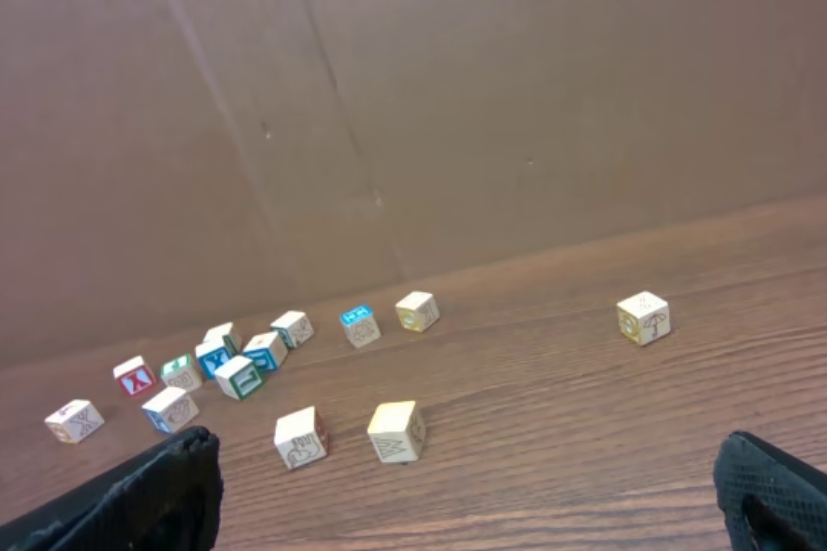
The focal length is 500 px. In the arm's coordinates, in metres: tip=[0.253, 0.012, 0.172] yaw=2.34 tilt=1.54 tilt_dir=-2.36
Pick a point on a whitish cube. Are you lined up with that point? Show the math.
Whitish cube: pixel (645, 316)
Going straight down, the gripper lands: below the image
Gap right in the image ≈ 0.094 m
Gap up in the image ≈ 0.275 m
Image right, in the arm's axes = (cos(yaw), sin(yaw)) = (cos(2.34), sin(2.34)) = (-0.696, 0.718)
Image up, in the arm's axes = (-sin(yaw), cos(yaw)) = (-0.718, -0.696)
Move = gap right × image right + gap up × image up = 0.094 × (-0.696, 0.718) + 0.275 × (-0.718, -0.696) = (-0.263, -0.124) m
New position = tip + move = (0.253, 0.012) + (-0.263, -0.124) = (-0.010, -0.112) m
Length of the move = √((-0.263)² + (-0.124)²) = 0.291 m
Lined up (within 0.02 m)? 0.291 ≥ 0.02, so no
